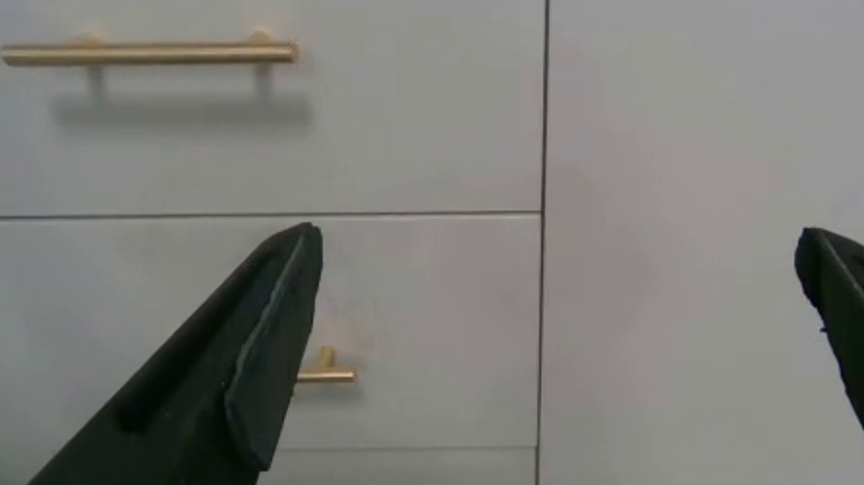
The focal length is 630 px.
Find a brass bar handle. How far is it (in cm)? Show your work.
Pixel: (87, 51)
Opposite edges: (0, 52), (296, 46)
Span in the image = sqrt((296 - 0)^2 + (52 - 46)^2) = 296 px
Real span: about 14.0 cm
Depth = focal length * real span / span in the image = 630 * 14.0 / 296 = 29.8 cm
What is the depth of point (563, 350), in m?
0.48
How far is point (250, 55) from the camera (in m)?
0.31
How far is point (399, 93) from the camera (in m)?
0.36
